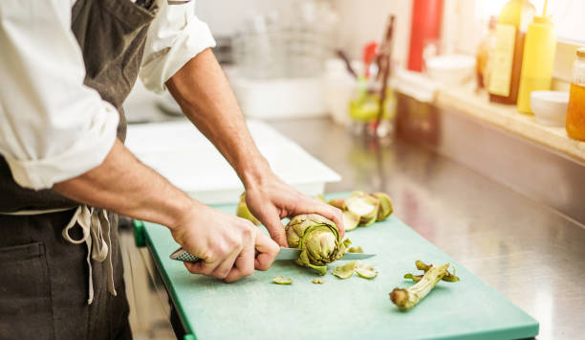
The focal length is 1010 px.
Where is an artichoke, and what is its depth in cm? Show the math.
Pixel: (315, 240)
Edge pixels: (292, 218), (335, 260)
Apparent span = √((335 − 292)² + (260 − 218)²) = 60 px
True span ≈ 9.6 cm
Distance from the camera = focal length × true span / apparent span = 1010 × 9.6 / 60 = 161.6 cm
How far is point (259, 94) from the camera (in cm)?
279.9
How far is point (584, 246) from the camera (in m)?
1.799
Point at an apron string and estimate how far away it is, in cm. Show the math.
Pixel: (94, 241)
Edge pixels: (84, 205), (110, 293)
Apparent span = √((110 − 84)² + (293 − 205)²) = 92 px
True span ≈ 14.7 cm
Distance from the camera = focal length × true span / apparent span = 1010 × 14.7 / 92 = 161.4 cm
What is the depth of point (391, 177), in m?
2.224
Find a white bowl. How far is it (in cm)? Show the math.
Pixel: (450, 69)
Edge pixels: (425, 68), (474, 69)
Apparent span = √((474 − 425)² + (69 − 68)²) = 49 px
True span ≈ 11.2 cm
Distance from the camera = focal length × true span / apparent span = 1010 × 11.2 / 49 = 230.9 cm
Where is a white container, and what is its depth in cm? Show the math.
Pixel: (214, 169)
Edge pixels: (128, 147), (340, 178)
Apparent span = √((340 − 128)² + (178 − 147)²) = 214 px
True span ≈ 45.8 cm
Distance from the camera = focal length × true span / apparent span = 1010 × 45.8 / 214 = 216.2 cm
